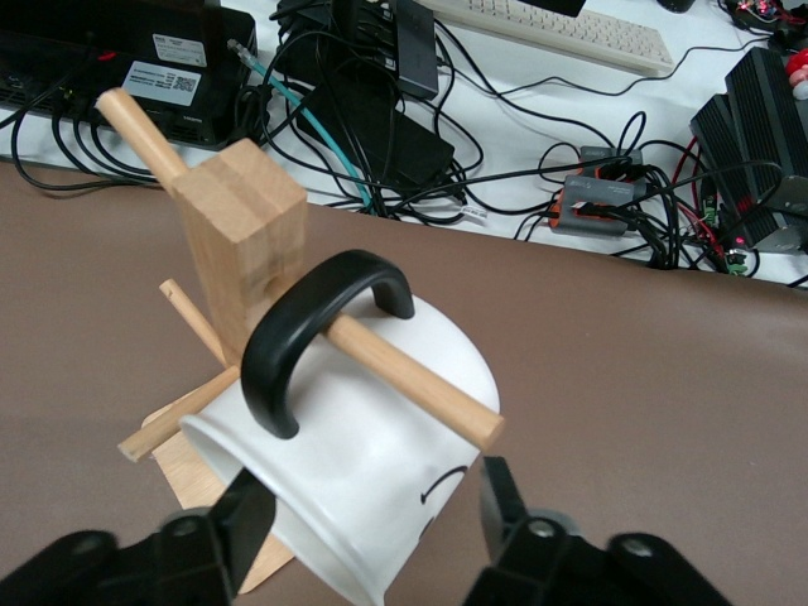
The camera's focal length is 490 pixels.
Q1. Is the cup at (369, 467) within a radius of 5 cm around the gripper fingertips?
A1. yes

